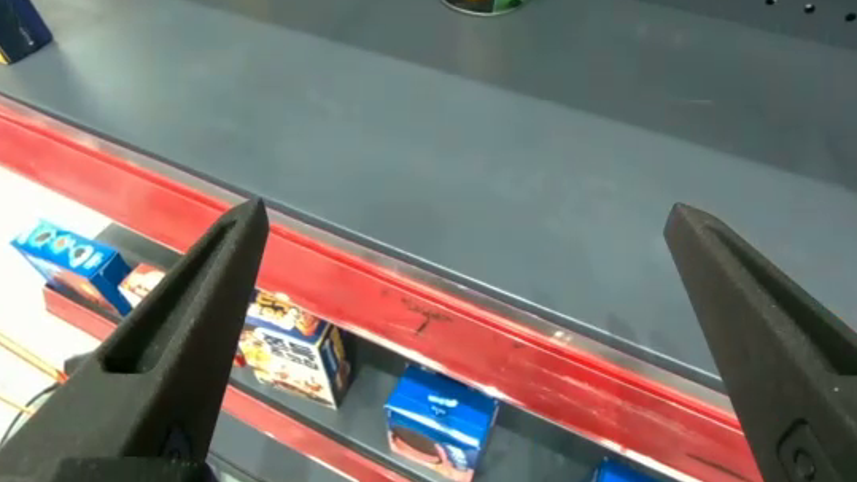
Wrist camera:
How long do you think the cracker box seen at <80, 264> is, in centimetres? Leave out the unit.
Answer:
14
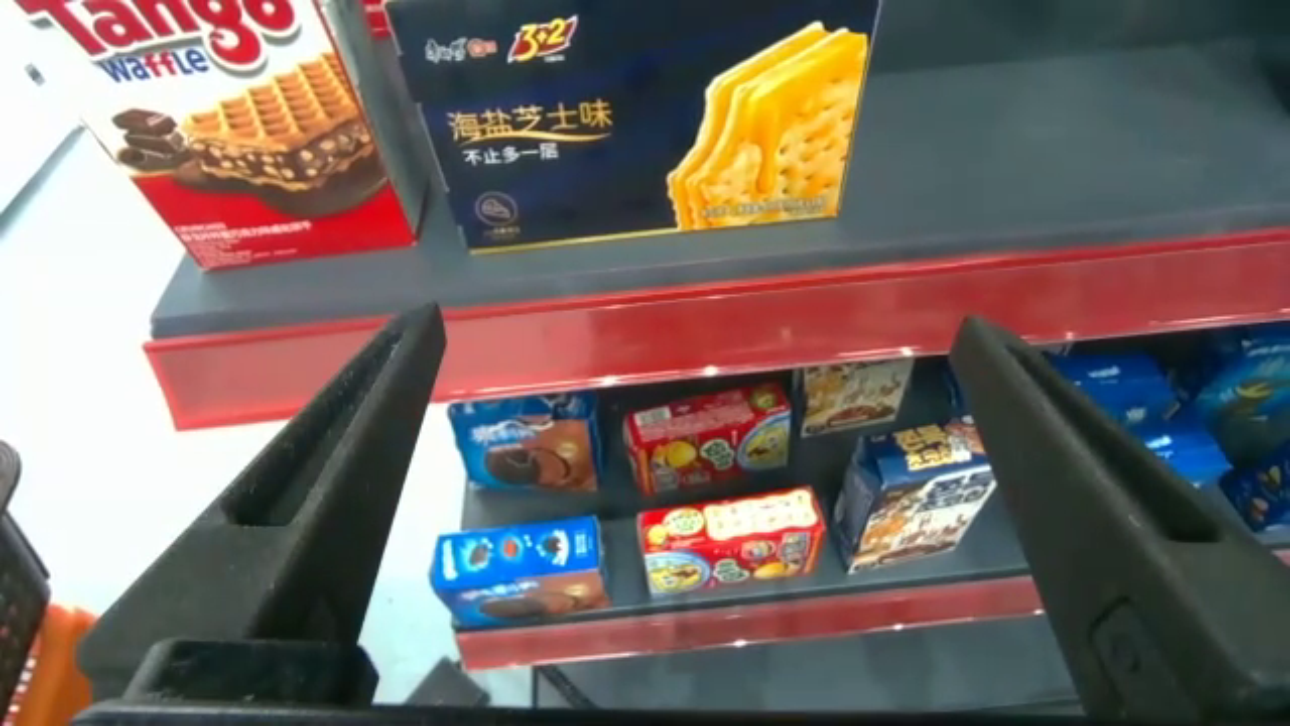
How long do you think the blue biscuit box seen at <512, 573> is, in centimetres? Leave out the unit.
Answer:
13
